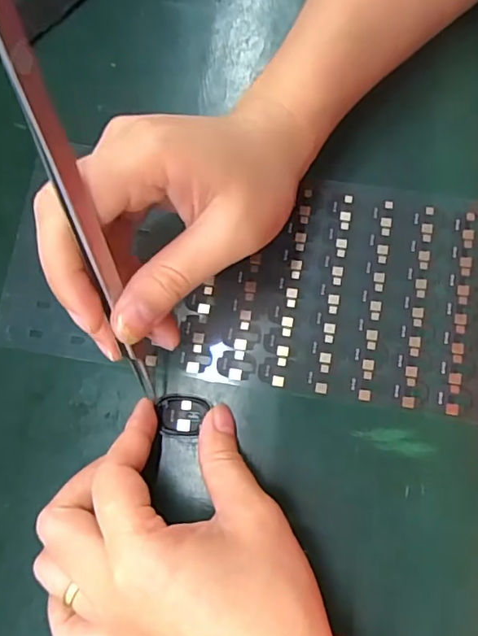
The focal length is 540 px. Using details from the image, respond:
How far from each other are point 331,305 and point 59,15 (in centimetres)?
22.2

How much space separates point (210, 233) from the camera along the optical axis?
20.2cm

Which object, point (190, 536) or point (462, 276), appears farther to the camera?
point (462, 276)

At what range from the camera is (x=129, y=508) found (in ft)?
0.644

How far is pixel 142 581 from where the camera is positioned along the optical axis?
18.1 cm

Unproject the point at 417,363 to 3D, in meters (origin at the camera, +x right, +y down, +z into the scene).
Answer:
(0.086, 0.022, 0.255)

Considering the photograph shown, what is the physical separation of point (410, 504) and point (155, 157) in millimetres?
184

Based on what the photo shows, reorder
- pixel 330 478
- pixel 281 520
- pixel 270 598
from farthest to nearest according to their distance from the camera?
pixel 330 478 → pixel 281 520 → pixel 270 598

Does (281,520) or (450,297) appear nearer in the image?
(281,520)

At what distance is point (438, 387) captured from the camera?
0.252 meters

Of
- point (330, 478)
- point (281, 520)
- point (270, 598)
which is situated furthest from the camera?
point (330, 478)

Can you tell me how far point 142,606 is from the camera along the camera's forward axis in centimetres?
18.1

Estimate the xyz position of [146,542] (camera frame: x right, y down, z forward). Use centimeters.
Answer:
(-3.2, 7.8, 18.5)

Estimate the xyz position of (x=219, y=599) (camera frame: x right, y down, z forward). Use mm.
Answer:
(-7, 96, 178)

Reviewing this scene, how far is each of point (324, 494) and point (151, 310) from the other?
118 mm

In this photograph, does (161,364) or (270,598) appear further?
(161,364)

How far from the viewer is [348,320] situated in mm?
262

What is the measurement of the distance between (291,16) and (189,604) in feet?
0.971

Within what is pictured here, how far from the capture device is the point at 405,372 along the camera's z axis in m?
0.255

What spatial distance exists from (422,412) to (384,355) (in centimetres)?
3.2

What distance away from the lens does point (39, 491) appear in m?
0.249

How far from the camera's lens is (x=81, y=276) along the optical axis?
189 mm

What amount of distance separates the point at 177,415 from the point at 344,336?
8.9 cm
